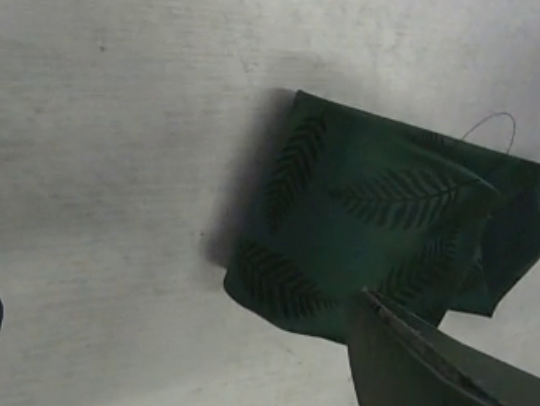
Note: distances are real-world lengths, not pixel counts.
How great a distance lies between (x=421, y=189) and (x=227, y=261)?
7.1 cm

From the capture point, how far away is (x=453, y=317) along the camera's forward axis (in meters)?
0.325

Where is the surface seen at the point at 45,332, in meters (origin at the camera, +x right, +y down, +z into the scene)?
(-0.069, 0.040, 0.194)

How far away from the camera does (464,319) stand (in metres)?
0.333

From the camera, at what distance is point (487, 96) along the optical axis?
286 mm

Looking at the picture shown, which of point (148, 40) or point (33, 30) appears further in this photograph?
point (148, 40)

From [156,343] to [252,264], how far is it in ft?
0.159

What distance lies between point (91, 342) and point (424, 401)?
132 millimetres

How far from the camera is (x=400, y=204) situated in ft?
0.639

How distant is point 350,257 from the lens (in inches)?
7.64

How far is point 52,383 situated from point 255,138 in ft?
0.342

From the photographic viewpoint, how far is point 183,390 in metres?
0.236

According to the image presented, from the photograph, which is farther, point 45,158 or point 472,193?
point 472,193

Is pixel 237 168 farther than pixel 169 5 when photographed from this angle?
Yes

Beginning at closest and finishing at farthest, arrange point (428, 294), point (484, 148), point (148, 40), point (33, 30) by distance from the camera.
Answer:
point (33, 30) < point (148, 40) < point (428, 294) < point (484, 148)

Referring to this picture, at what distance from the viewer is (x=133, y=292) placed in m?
0.209

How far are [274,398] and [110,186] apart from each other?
12.4 centimetres

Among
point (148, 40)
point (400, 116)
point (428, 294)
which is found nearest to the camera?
point (148, 40)

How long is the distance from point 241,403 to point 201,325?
0.046m

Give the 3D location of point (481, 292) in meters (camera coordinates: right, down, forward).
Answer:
(0.097, 0.042, 0.315)

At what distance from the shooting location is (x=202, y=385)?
241mm

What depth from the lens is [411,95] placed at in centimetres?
25.8

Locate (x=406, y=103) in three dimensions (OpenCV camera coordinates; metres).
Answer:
(0.051, -0.038, 0.258)
